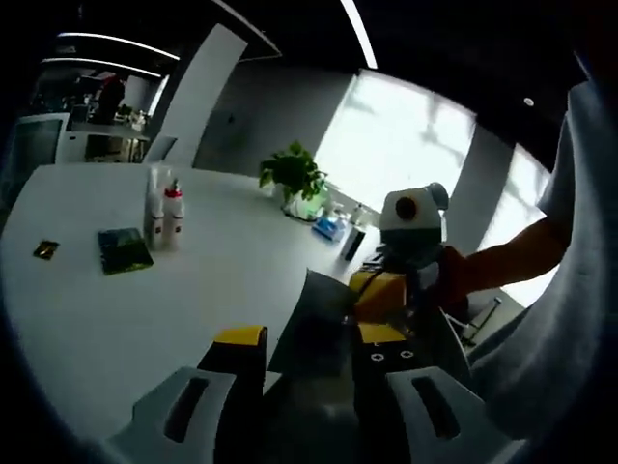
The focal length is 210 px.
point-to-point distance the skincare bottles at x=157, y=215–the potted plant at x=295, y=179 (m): 0.9
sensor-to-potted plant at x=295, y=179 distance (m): 1.1
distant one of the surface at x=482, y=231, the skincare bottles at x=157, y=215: surface at x=482, y=231
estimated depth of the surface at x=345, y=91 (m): 2.3
